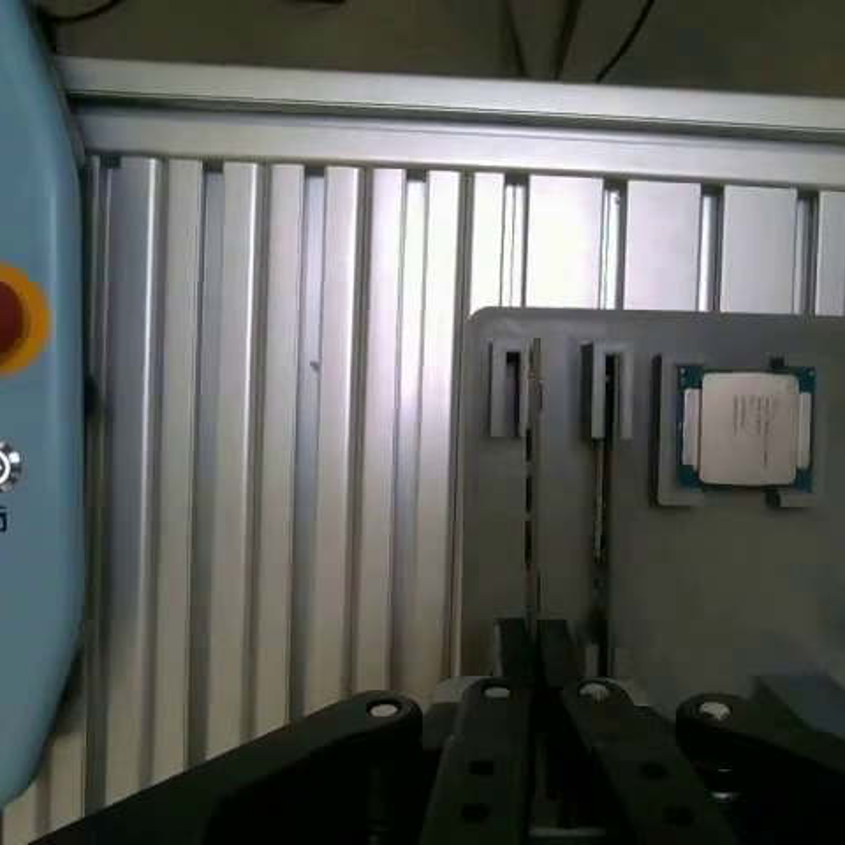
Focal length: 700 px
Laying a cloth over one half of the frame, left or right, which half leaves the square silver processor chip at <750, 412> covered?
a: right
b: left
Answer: a
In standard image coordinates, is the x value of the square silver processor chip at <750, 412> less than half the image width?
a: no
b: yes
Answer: a
